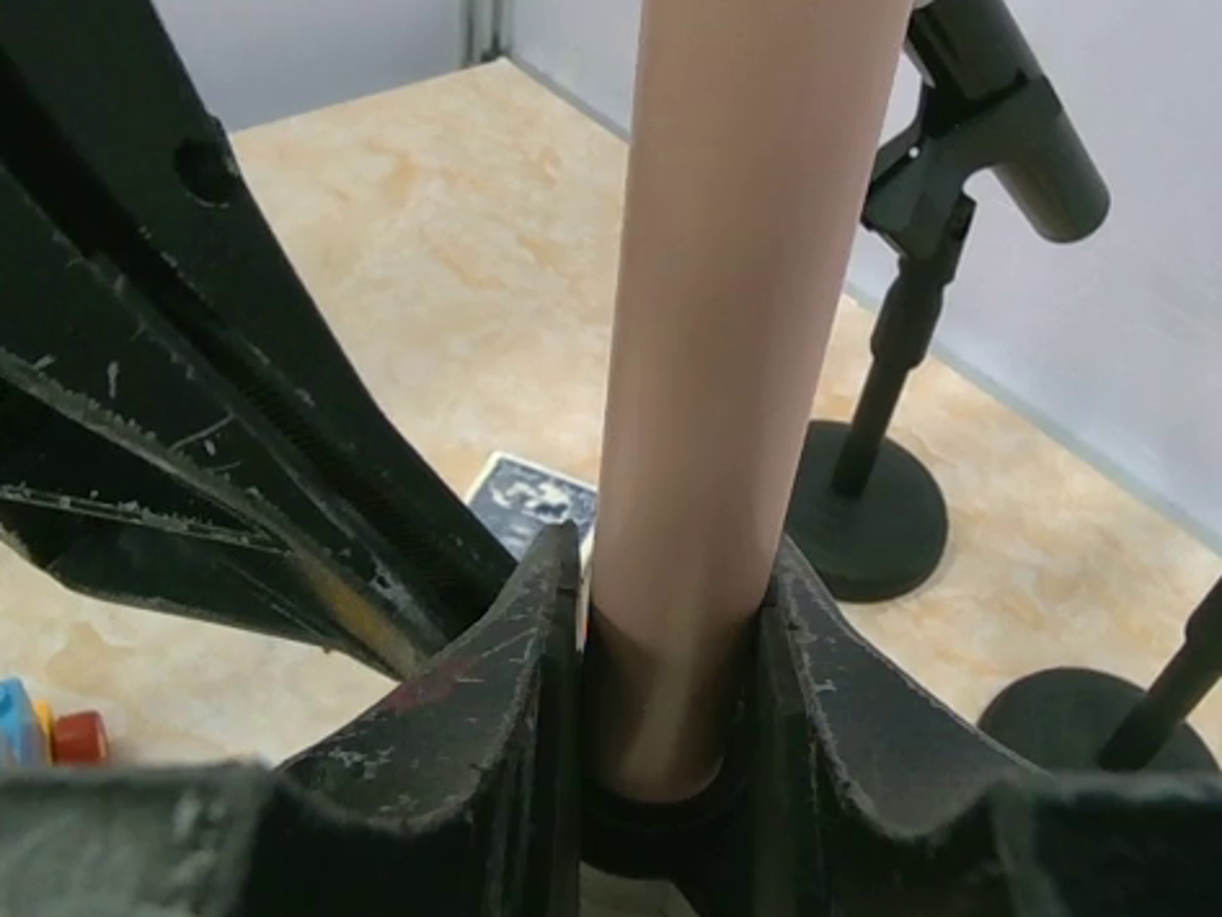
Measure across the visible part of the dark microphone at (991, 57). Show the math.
Real size ≈ 3.8 cm
Edges: (925, 87), (1027, 42)
Apparent size = √((1027 - 925)² + (87 - 42)²) = 111 px
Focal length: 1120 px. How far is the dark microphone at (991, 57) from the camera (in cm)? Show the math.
Distance = focal length × real size / apparent size = 1120 × 3.8 / 111 = 38.3 cm
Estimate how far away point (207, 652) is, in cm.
45.0
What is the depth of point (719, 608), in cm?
10.9
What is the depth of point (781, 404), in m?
0.094
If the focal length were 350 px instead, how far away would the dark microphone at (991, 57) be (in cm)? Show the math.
Distance = focal length × real size / apparent size = 350 × 3.8 / 111 = 12.0 cm
